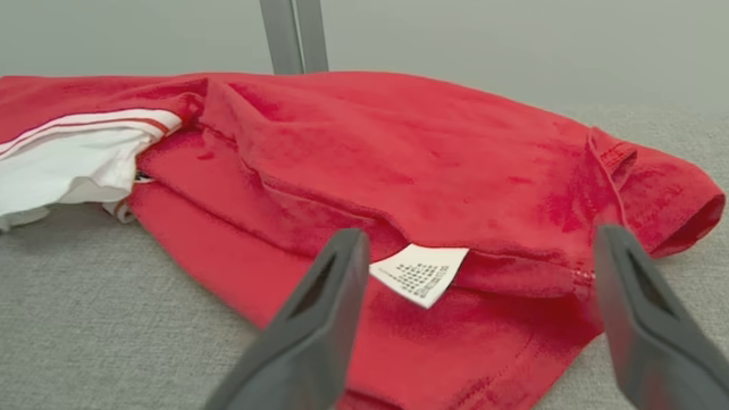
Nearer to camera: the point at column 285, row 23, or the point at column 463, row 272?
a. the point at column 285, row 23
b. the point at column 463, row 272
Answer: b
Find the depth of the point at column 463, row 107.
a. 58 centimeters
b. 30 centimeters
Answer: b
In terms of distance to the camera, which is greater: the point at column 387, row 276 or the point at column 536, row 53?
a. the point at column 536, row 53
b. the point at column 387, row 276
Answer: a
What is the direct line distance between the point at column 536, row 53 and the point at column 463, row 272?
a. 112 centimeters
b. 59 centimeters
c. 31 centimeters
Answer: b
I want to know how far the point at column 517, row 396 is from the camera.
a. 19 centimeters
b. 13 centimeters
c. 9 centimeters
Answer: a
